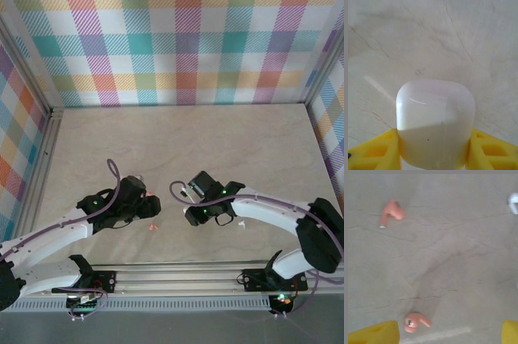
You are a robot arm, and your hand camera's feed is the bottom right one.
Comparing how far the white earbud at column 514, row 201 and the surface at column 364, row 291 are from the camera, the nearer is the surface at column 364, row 291.
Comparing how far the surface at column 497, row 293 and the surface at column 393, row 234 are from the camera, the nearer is the surface at column 393, row 234.
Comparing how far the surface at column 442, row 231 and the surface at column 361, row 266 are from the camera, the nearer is the surface at column 361, row 266.
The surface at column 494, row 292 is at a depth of 23.7 cm.
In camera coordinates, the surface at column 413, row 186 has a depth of 20.9 cm.
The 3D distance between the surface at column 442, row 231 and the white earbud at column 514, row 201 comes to 12.9 cm.
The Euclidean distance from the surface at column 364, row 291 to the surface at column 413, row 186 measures 13.4 cm.
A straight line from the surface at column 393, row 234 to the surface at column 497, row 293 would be 16.5 cm long.
